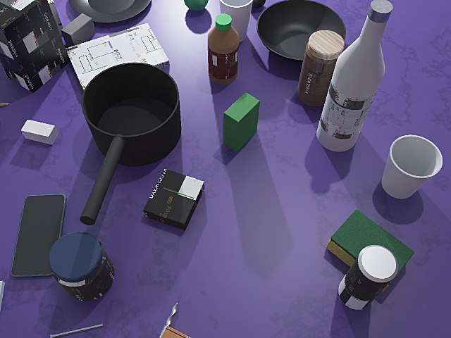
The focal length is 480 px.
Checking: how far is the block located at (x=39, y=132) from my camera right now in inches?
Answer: 34.5 inches
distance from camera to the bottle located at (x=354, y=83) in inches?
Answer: 29.1 inches
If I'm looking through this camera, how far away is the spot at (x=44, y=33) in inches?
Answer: 35.7 inches
